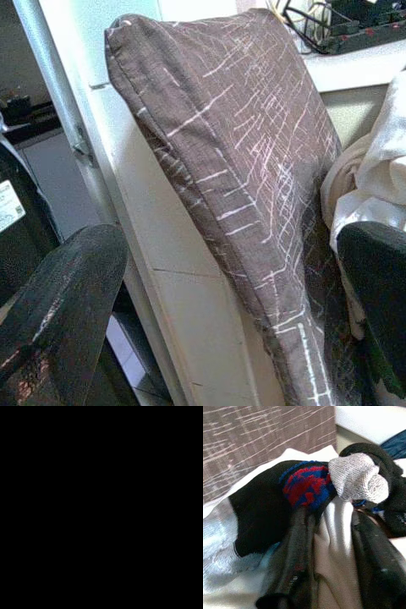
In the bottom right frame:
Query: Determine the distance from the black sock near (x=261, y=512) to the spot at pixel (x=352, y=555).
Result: 68 millimeters
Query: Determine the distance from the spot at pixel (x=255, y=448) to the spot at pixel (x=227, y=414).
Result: 52 millimeters
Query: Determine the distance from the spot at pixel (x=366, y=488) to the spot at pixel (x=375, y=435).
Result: 276 millimeters
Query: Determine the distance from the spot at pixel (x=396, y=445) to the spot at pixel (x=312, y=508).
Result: 251 millimeters
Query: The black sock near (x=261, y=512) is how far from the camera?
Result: 116 millimeters
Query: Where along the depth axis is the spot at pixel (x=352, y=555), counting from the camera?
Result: 73 millimeters
